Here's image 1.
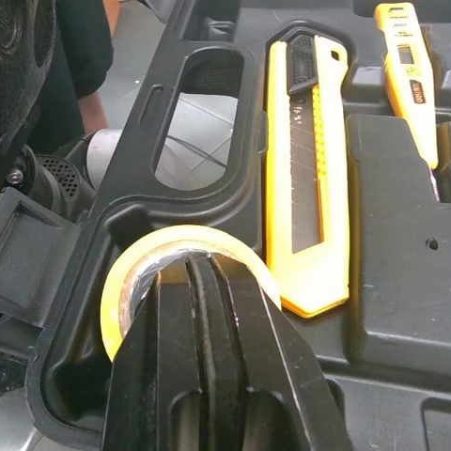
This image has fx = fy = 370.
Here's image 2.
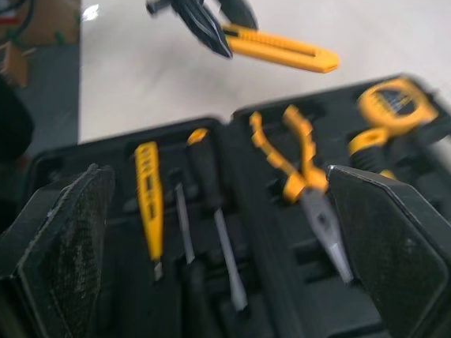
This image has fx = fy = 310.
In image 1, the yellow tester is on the right.
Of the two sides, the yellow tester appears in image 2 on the left.
